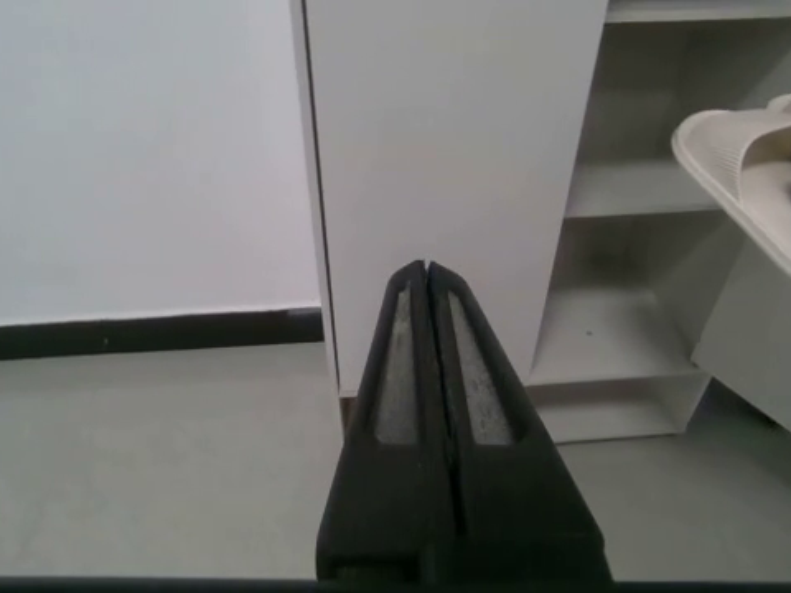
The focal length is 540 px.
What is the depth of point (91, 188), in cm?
64.9
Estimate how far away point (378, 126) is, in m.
0.403
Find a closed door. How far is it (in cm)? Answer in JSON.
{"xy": [450, 149], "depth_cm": 42.0}
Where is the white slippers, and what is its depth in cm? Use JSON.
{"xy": [781, 182], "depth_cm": 32.9}
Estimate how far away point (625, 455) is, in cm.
68.1
